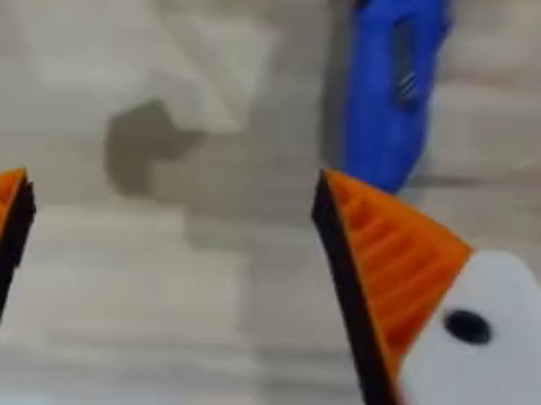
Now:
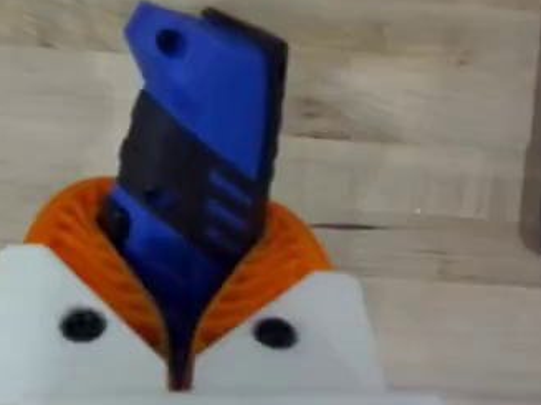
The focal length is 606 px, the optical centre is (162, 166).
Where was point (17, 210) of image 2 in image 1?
[90, 164]
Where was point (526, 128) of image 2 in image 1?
out of view
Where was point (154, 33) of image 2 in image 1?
moved
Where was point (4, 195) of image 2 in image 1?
[76, 148]
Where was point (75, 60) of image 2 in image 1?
[153, 0]
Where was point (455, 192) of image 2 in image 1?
out of view
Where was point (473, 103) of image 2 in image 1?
out of view
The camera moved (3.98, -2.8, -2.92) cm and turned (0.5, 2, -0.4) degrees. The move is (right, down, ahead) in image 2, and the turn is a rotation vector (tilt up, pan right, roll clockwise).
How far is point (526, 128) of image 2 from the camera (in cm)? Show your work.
In image 1: out of view, so can't triangulate
Depth by eye ≈ 40.7 cm
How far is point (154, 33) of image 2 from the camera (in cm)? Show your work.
In image 1: it moved, so can't triangulate
Depth by eye ≈ 16.6 cm
